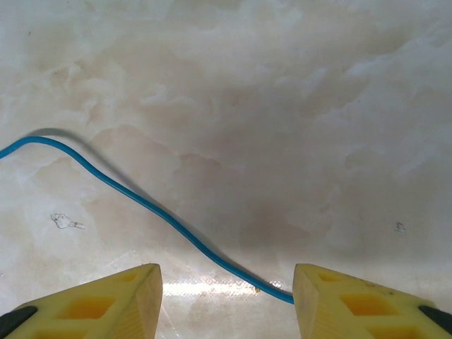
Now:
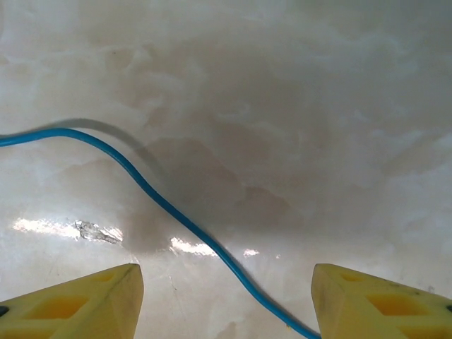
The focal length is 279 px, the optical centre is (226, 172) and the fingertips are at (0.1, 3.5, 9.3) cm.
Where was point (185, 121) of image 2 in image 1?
[117, 111]
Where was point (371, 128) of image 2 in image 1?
[277, 76]
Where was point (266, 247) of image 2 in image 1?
[212, 208]
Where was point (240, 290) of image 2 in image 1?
[200, 256]
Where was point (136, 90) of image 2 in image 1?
[76, 96]
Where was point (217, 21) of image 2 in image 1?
[123, 28]
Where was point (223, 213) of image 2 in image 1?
[166, 184]
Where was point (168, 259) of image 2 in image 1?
[130, 235]
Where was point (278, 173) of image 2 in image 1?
[203, 137]
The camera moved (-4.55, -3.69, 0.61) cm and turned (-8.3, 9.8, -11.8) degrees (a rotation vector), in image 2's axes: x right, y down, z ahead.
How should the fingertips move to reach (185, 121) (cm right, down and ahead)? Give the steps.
Match in image 1: (117, 111)
Lens distortion: small
With the camera's turn undone = (117, 111) rotated by (8.3, -9.8, 11.8) degrees = (72, 30)
Shift in x = 72 - 185 = -113 px
Pixels from centre = 72 - 226 = -154 px
Depth = (focal length × move right - pixels from centre × move ahead) / shift = (279 × (-4.55) - (-154) × 0.61) / (-113) = (-1269.45 - (-93.94)) / (-113) = -1175.51 / (-113) = 10.4 cm
Right of the camera = (x - centre x) × depth / focal length = (185 - 226) × 10.4 / 279 = -1.5 cm
Down from the camera = (y - centre y) × depth / focal length = (121 - 172) × 10.4 / 279 = -1.9 cm
Offset = (right, down, depth) - fingertips = (-1.5, -1.9, 10.4) - (0.1, 3.5, 9.3) = (-1.6, -5.4, 1.1) cm
Between the fingers? no
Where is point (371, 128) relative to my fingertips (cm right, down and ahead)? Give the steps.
Match in image 1: (277, 76)
Lens distortion: small
With the camera's turn undone = (277, 76) rotated by (8.3, -9.8, 11.8) degrees = (254, 39)
Shift in x = 254 - 371 = -117 px
Pixels from centre = 254 - 226 = 28 px
Depth = (focal length × move right - pixels from centre × move ahead) / shift = (279 × (-4.55) - 28 × 0.61) / (-117) = (-1269.45 - 17.08) / (-117) = -1286.53 / (-117) = 11.0 cm
Right of the camera = (x - centre x) × depth / focal length = (371 - 226) × 11.0 / 279 = 5.7 cm
Down from the camera = (y - centre y) × depth / focal length = (128 - 172) × 11.0 / 279 = -1.7 cm
Offset = (right, down, depth) - fingertips = (5.7, -1.7, 11.0) - (0.1, 3.5, 9.3) = (5.6, -5.2, 1.7) cm
Between the fingers? no
